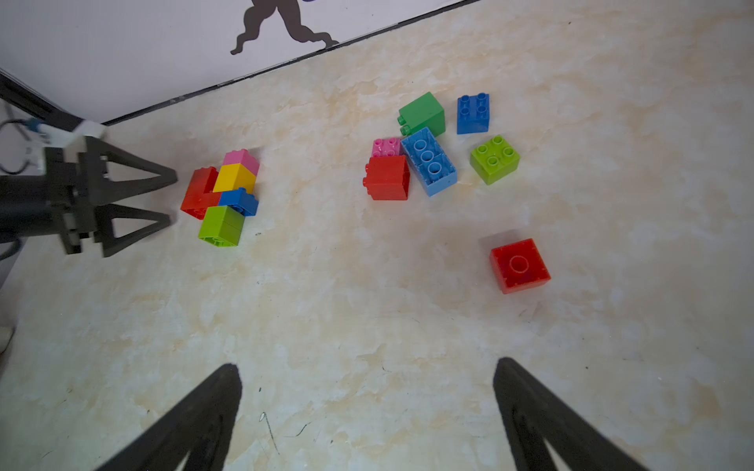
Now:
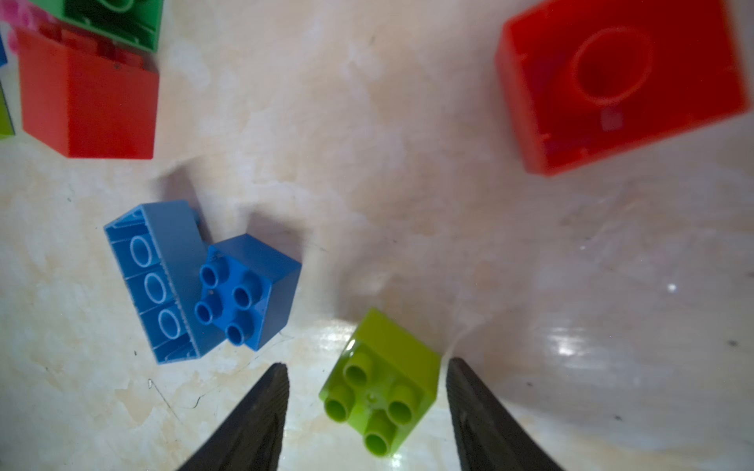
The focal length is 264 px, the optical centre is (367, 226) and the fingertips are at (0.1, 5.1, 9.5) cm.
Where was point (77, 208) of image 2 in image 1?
[262, 288]
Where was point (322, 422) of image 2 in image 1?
[401, 435]
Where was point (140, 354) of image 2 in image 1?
[264, 390]
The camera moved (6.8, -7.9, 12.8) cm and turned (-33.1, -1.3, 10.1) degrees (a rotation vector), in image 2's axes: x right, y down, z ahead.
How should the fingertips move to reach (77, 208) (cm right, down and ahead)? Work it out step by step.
In image 1: (262, 288)
Lens distortion: small
Corrected for the turn = (262, 288) rotated by (33.1, 1.3, -10.1) degrees = (266, 149)
Shift in x = 266 − 77 = 189 px
Pixels from centre = 266 − 367 = -101 px
Depth = (focal length × move right − pixels from centre × move ahead) ÷ shift = (264 × 6.8 − (-101) × 12.8) ÷ 189 = (1795.2 − (-1292.8)) ÷ 189 = 3088 ÷ 189 = 16.3 cm
Right of the camera = (x − centre x) × depth ÷ focal length = (77 − 367) × 16.3 ÷ 264 = -17.9 cm
Down from the camera = (y − centre y) × depth ÷ focal length = (208 − 226) × 16.3 ÷ 264 = -1.1 cm
From the fingertips = (right, down, depth) − fingertips = (-17.9, -1.1, 16.3) − (0.1, 5.1, 9.5) = (-18.0, -6.2, 6.8) cm
If I closed now, would that point be between the fingertips? no
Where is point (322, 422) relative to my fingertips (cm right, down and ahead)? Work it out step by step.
In image 1: (401, 435)
Lens distortion: small
Corrected for the turn = (401, 435) rotated by (33.1, 1.3, -10.1) degrees = (416, 244)
Shift in y = 244 − 422 = -178 px
Pixels from centre = 244 − 226 = 18 px
Depth = (focal length × move down − pixels from centre × move ahead) ÷ shift = (264 × (-7.9) − 18 × 12.8) ÷ (-178) = (-2085.6 − 230.4) ÷ (-178) = -2316 ÷ (-178) = 13.0 cm
Right of the camera ≈ -2.2 cm
Down from the camera ≈ 9.0 cm
From the fingertips = (right, down, depth) − fingertips = (-2.2, 9.0, 13.0) − (0.1, 5.1, 9.5) = (-2.3, 3.9, 3.5) cm
If I closed now, would that point be between the fingertips? no
